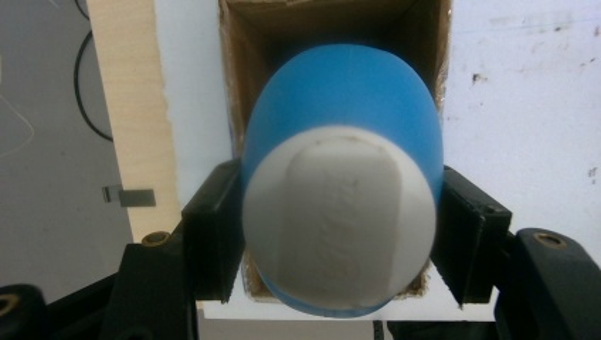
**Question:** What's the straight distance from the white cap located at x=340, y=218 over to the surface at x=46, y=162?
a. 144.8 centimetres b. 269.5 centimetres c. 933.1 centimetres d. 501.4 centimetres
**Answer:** a

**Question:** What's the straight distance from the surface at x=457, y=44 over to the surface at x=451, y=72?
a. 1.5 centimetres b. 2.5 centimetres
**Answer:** b

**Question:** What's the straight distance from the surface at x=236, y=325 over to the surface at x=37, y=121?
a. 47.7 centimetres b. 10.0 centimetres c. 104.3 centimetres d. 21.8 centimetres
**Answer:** c

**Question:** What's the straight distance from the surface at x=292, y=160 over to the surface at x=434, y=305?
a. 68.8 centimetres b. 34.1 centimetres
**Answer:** b

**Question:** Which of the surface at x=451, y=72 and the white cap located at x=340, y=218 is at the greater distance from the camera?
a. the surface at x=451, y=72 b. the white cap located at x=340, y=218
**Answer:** a

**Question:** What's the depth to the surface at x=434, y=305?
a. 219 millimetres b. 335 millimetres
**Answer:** b

